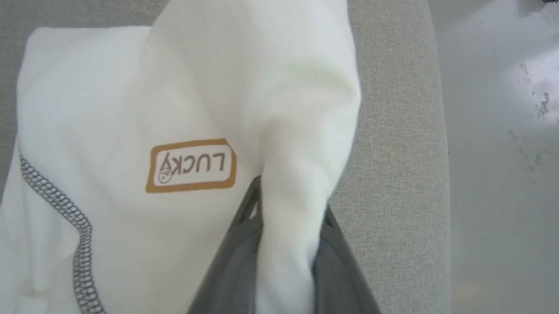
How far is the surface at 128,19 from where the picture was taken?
about 0.167 metres
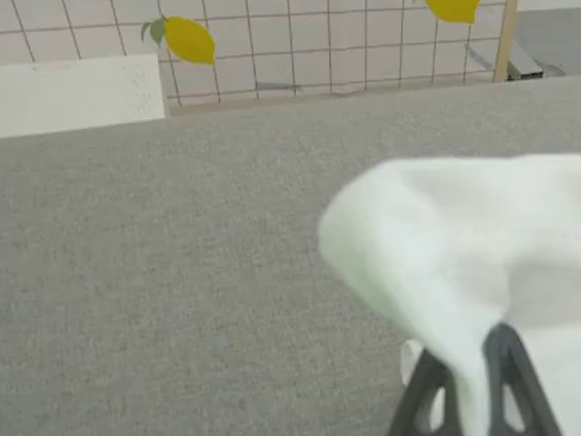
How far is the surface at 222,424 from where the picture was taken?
about 0.249 metres
